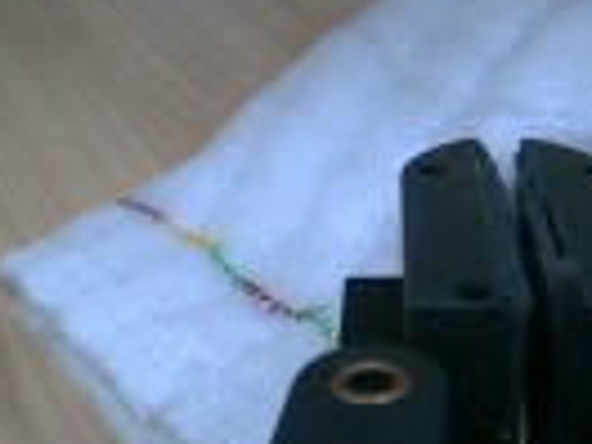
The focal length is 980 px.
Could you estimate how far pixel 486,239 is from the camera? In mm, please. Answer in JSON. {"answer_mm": 87}
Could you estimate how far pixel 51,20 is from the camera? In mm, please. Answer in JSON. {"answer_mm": 241}
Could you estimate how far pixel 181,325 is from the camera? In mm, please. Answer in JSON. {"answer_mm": 192}
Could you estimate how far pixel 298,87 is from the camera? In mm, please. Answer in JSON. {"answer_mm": 218}
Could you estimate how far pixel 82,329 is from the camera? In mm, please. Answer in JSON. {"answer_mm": 192}
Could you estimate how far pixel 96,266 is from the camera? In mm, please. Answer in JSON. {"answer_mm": 199}
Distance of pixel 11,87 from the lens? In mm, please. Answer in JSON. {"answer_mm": 229}
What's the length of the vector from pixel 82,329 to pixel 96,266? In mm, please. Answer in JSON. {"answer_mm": 14}
